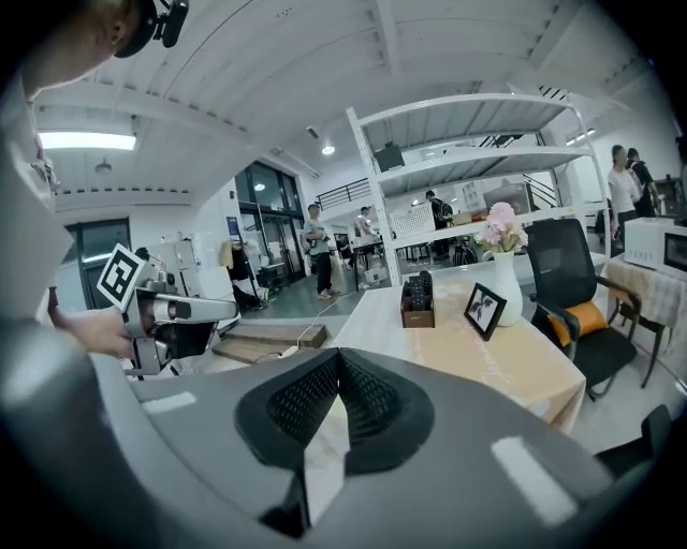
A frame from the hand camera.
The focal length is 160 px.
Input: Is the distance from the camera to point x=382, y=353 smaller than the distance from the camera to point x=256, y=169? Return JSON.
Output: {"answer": true}
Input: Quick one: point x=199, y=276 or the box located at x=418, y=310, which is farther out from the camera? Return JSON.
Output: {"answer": "point x=199, y=276"}
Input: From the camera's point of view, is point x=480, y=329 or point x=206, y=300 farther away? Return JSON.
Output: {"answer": "point x=480, y=329"}
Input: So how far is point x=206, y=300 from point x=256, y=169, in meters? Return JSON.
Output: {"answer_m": 5.86}
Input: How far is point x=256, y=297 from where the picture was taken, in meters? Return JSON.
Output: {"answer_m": 3.12}
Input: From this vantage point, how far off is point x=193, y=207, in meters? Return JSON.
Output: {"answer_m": 2.42}
